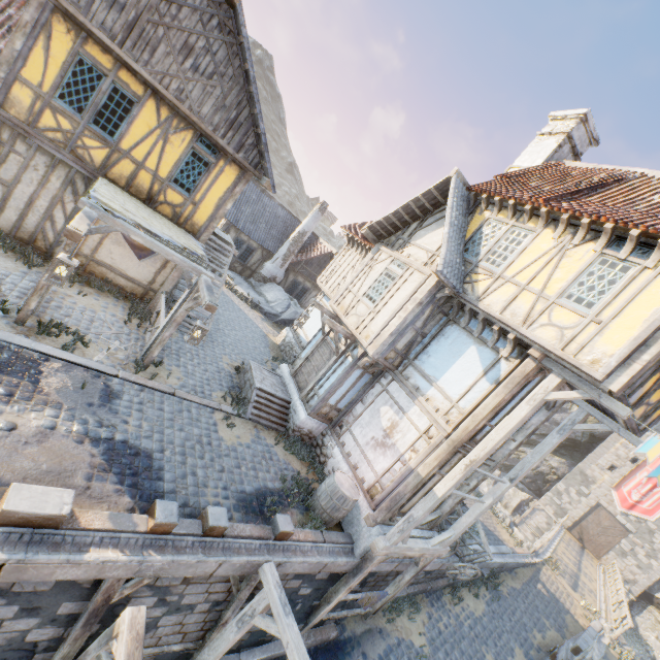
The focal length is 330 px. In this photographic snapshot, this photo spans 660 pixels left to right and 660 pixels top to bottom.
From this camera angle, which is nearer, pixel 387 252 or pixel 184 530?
pixel 184 530

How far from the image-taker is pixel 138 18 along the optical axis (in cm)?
799

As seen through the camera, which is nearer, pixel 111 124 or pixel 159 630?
pixel 159 630

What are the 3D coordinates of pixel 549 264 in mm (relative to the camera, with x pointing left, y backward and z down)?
(-5359, -8070, -1601)

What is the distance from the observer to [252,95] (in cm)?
927

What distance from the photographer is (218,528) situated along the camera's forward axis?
6.14 m

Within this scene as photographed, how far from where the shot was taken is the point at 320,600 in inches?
344

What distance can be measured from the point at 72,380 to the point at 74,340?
1325 mm

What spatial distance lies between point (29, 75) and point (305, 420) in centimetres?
1151

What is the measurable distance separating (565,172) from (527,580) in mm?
18796

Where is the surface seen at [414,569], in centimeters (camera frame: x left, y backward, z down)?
(-256, -1005, 730)

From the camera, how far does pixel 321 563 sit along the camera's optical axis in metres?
7.64

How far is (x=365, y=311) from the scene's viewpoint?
36.9 ft

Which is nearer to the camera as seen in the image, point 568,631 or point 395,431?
point 395,431

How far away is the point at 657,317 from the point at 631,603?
38217 millimetres

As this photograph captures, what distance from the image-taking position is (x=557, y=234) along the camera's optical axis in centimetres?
819

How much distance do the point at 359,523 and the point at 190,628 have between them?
4.33m

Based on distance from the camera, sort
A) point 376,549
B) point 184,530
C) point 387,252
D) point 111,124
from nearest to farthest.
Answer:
point 184,530, point 376,549, point 111,124, point 387,252

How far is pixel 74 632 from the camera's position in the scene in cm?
517

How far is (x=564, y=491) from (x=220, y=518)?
39.0m

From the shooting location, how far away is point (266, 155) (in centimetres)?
994

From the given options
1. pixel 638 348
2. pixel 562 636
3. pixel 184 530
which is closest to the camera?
pixel 184 530

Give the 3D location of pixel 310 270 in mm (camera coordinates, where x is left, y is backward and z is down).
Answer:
(1457, -25203, -4529)
